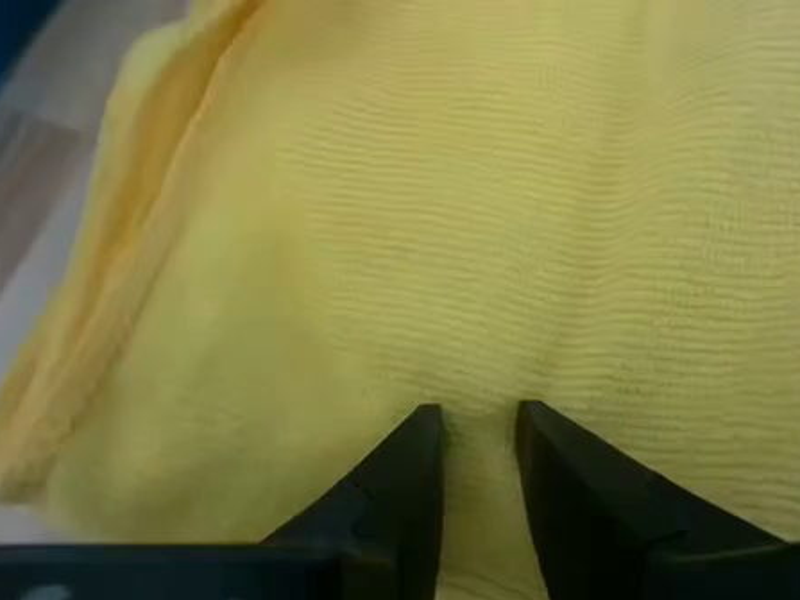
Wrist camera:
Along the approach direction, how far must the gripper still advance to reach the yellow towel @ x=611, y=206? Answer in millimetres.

Something like 28 millimetres.

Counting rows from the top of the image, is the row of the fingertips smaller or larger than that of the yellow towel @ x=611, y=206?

The row number is larger for the fingertips.

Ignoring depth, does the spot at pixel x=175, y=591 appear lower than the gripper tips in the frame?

Yes.

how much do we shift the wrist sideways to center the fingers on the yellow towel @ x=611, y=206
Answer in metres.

Looks like 0.030 metres to the right.

